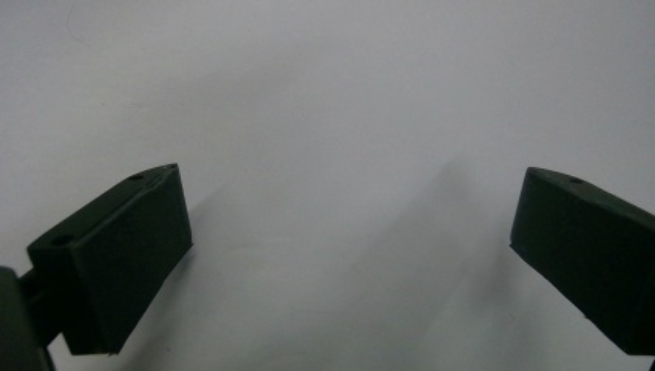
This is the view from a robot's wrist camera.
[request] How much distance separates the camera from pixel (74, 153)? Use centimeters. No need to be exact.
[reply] 11 centimeters.
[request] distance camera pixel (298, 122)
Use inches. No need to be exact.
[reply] 5 inches.
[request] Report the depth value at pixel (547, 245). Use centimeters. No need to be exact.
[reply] 8 centimeters.
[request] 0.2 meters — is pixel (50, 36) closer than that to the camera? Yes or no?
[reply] Yes.
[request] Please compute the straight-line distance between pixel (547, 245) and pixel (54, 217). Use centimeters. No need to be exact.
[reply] 13 centimeters.
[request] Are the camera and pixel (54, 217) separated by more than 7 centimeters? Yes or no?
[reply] Yes.
